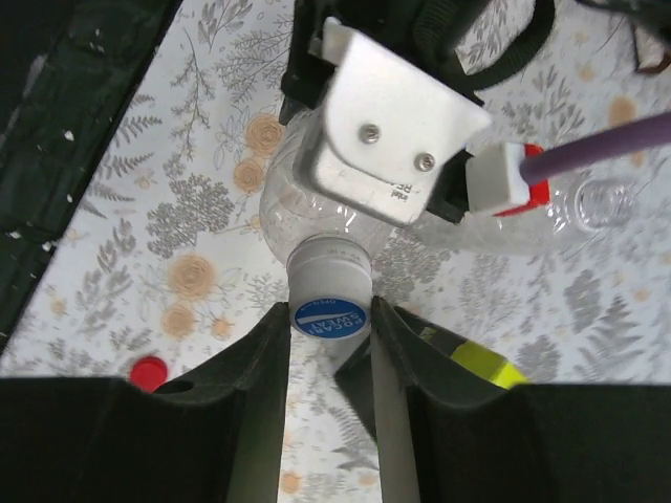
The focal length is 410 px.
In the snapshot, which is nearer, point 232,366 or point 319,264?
point 232,366

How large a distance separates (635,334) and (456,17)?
1.683 feet

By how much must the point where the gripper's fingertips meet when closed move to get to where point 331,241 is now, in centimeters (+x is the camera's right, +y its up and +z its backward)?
(0.0, 2.4, -0.4)

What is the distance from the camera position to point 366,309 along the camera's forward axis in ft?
0.483

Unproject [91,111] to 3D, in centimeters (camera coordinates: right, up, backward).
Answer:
(-20.7, 12.3, -34.6)

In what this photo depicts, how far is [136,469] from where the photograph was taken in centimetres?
3.0

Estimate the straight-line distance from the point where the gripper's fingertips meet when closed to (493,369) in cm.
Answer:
14.9

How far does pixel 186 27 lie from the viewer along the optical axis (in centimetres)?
35.6

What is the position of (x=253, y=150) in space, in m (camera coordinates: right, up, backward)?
(-0.076, 0.097, -0.377)

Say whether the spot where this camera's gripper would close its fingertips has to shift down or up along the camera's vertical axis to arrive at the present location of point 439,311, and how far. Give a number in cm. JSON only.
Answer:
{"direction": "down", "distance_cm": 4.0}

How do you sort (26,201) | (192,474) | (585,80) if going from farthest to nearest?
(585,80)
(26,201)
(192,474)

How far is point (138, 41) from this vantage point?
35.0 centimetres

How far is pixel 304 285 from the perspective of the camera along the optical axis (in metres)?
0.145

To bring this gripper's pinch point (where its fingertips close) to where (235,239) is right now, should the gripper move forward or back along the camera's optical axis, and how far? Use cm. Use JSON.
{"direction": "forward", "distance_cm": 23.0}

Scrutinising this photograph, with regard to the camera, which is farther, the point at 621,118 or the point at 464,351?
the point at 621,118

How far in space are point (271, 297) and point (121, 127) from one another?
0.197 metres

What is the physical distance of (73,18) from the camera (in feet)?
1.100

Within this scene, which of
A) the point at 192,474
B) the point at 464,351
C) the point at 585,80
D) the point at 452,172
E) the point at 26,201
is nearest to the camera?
the point at 192,474

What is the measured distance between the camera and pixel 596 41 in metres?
0.460

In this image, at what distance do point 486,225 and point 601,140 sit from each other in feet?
0.660

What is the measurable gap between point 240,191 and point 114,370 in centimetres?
19.5

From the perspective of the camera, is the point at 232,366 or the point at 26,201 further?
the point at 26,201

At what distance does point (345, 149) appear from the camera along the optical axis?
0.115m

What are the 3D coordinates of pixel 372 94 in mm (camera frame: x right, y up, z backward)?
(10, 44, -113)

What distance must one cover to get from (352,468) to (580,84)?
1.743ft

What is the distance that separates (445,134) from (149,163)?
1.009 feet

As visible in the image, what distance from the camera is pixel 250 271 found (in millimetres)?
385
